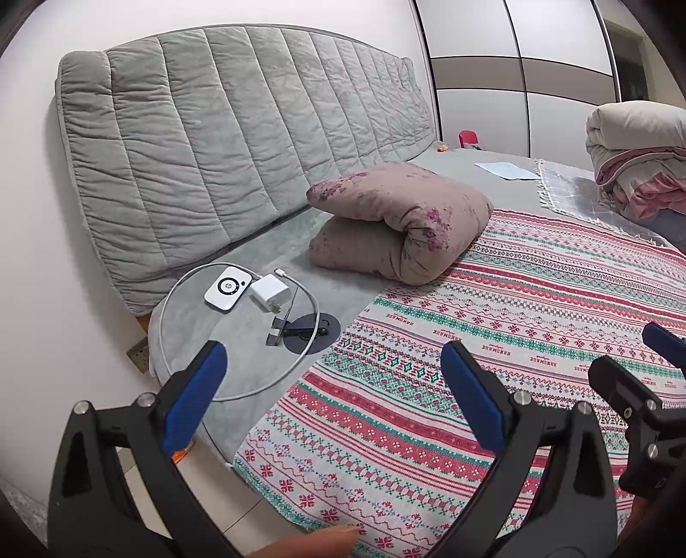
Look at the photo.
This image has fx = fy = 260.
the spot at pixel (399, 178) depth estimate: 37.9 cm
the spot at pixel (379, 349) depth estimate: 31.0 cm
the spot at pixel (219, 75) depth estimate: 45.4 cm
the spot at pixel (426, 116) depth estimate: 132.5 cm
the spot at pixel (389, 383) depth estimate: 26.8 cm
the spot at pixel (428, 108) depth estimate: 136.5 cm
